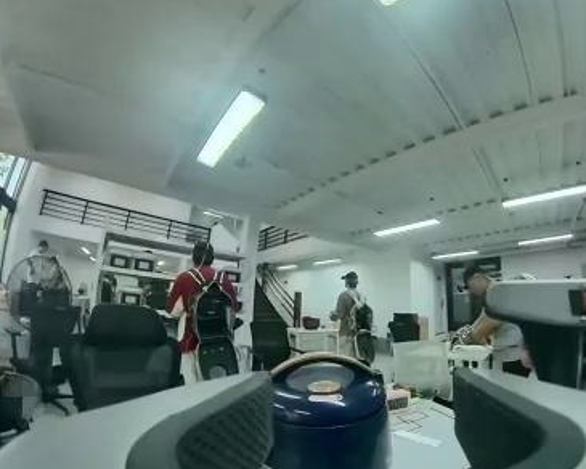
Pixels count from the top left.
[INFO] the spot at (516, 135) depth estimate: 156 cm.
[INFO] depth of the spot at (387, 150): 250 cm.
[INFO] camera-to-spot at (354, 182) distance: 305 cm.
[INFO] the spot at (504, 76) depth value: 123 cm.
